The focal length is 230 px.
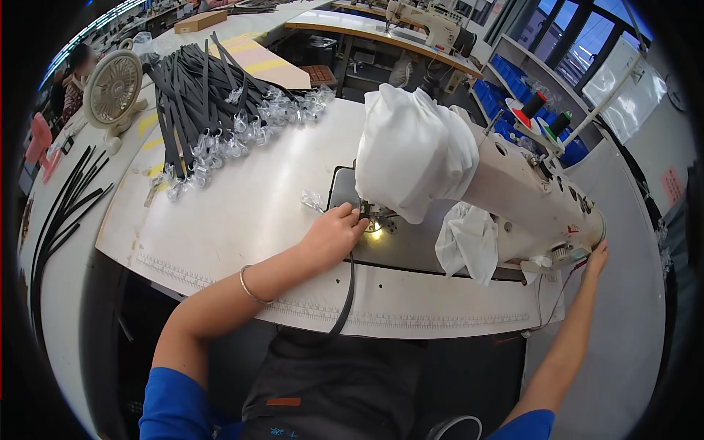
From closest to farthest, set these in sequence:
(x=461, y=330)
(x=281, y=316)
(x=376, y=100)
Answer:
1. (x=376, y=100)
2. (x=281, y=316)
3. (x=461, y=330)

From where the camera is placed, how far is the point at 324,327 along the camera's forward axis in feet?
0.951

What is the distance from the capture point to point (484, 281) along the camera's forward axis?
0.387 meters

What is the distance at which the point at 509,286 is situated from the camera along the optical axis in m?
0.399

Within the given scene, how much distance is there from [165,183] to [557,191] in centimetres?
65.0

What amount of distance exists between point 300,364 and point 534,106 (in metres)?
0.788

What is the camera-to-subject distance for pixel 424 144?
6.74 inches

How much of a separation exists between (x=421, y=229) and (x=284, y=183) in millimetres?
261

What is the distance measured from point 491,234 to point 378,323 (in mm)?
264

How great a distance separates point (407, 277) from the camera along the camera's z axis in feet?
1.175

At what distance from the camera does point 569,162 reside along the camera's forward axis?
98.5 centimetres

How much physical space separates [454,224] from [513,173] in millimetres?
213

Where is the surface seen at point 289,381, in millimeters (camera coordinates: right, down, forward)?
(-142, 331, 354)

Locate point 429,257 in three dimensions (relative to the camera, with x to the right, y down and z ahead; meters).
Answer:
(0.127, 0.069, 0.388)

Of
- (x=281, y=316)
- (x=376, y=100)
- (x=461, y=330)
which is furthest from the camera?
(x=461, y=330)

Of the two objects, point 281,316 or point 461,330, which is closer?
point 281,316

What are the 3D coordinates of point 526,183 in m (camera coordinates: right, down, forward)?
(0.201, -0.042, 0.215)

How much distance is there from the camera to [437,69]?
1290mm

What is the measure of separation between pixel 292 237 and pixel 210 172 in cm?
20.3

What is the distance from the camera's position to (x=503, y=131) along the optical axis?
1579mm

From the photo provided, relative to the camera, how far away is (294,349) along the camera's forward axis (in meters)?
0.398
